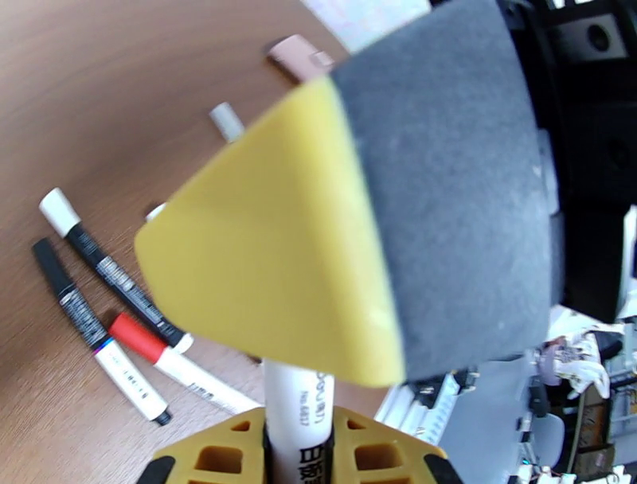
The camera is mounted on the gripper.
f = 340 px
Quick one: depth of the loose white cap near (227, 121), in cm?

The depth is 28.2 cm.

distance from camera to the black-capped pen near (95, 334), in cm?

Depth: 17.2 cm.

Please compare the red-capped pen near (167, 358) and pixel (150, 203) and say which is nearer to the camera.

The red-capped pen near (167, 358).

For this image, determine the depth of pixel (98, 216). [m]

Around 0.204 m.

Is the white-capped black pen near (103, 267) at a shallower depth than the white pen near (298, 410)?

no

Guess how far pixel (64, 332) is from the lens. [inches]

It's roughly 6.7 in from the lens.

